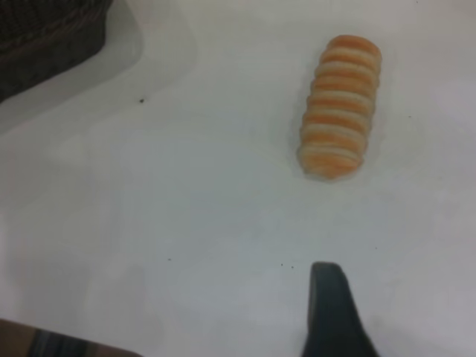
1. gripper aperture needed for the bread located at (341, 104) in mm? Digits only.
63
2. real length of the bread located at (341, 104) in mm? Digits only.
140
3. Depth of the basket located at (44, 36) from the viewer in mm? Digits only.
432
